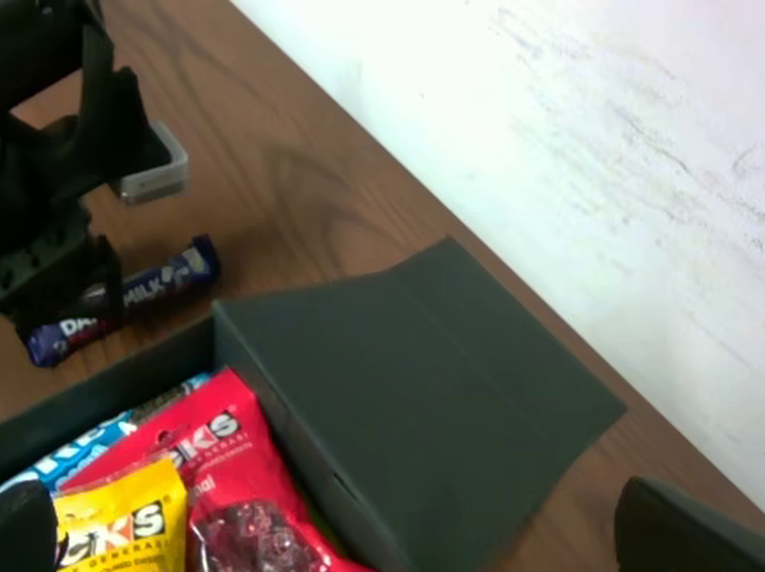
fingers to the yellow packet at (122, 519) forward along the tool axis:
135 mm
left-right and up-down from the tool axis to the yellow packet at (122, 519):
Left: 98 mm / down: 131 mm
